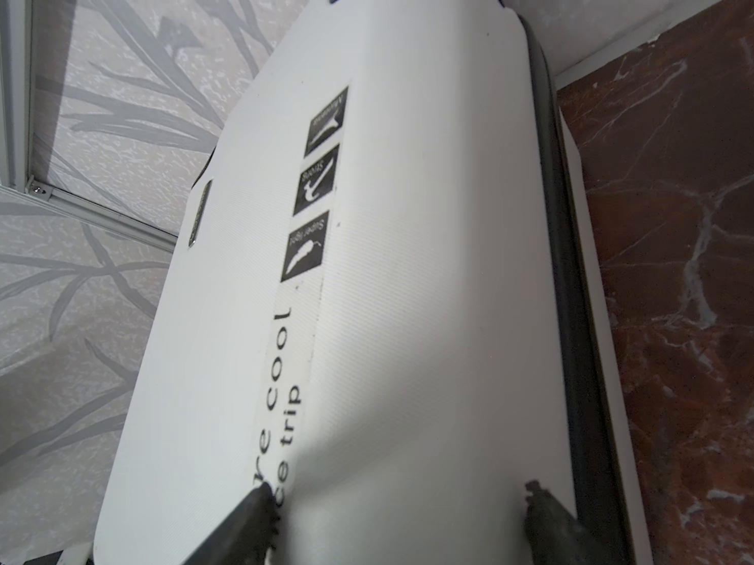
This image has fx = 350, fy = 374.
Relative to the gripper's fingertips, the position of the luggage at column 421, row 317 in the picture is higher.
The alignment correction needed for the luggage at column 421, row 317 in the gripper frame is 0.9 cm to the right and 4.2 cm up.
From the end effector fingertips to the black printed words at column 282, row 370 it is 5.0 cm.
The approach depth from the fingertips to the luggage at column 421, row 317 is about 2.2 cm.
